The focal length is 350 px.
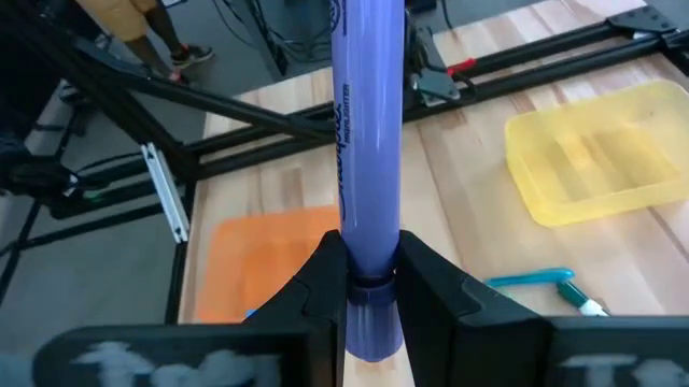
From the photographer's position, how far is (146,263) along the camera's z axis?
5.175 ft

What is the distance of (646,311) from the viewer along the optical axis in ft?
1.093

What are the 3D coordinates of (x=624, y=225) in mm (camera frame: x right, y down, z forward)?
(309, 38, 378)

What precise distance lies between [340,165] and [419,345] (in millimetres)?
48

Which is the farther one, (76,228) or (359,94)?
(76,228)

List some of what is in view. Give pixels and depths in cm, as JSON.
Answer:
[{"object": "purple marker", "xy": [370, 161], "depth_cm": 8.7}]

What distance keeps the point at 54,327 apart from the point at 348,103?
1994mm

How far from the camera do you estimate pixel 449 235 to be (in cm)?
42.5

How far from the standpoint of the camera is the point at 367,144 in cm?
8.6

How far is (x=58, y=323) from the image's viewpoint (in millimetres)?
1519

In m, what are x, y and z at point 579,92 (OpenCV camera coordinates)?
(0.332, -0.137, 0.483)

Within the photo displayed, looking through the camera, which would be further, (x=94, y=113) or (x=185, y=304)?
(x=94, y=113)

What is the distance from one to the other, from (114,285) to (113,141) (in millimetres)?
1064

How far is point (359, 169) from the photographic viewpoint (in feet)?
0.289

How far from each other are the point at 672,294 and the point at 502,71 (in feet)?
1.163

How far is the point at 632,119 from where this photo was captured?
431mm

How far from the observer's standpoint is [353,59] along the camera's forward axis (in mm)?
80

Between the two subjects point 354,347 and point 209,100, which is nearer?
point 354,347
